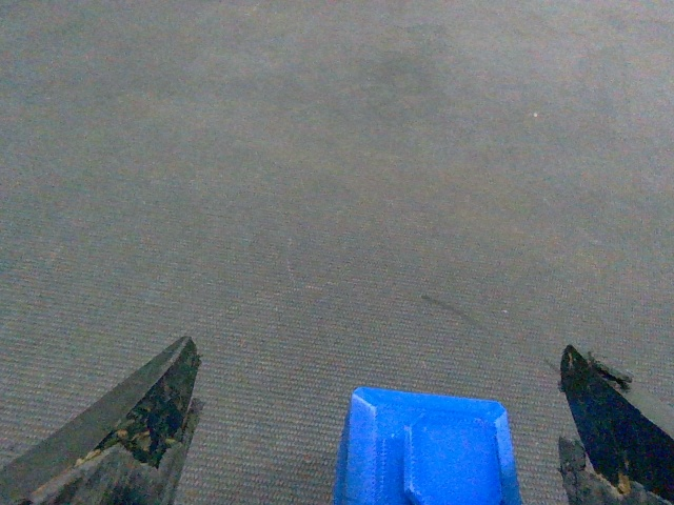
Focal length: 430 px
How much farther into the scene does point (631, 97) lie than point (212, 464)?
1. 71 mm
2. 272 mm
3. 139 mm
2
How much farther into the scene does point (504, 338) lie than point (215, 462)?
1. 244 mm
2. 23 mm
3. 51 mm
4. 111 mm
3
How much farther into the scene does point (257, 116) lie than point (120, 219)?
1. 151 mm
2. 90 mm
2
What depth would a depth sensor at the camera report for point (290, 249)?
1. 643 mm
2. 243 mm
3. 1046 mm
4. 395 mm
2
